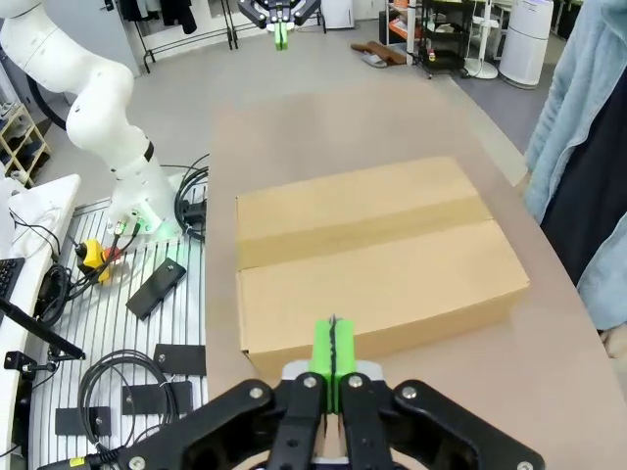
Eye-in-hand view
Relative to the camera, the surface at <173, 244> sits at a depth of 80 centimeters.
The range from the camera to the surface at <565, 334> is 42 centimeters.
Of the surface at <395, 252> and the surface at <348, 13>, the one with the larger depth is the surface at <348, 13>.
The camera sees the surface at <141, 150> at a depth of 69 centimeters.
Relative to the camera, the surface at <135, 46> sits at a depth of 323 centimeters.
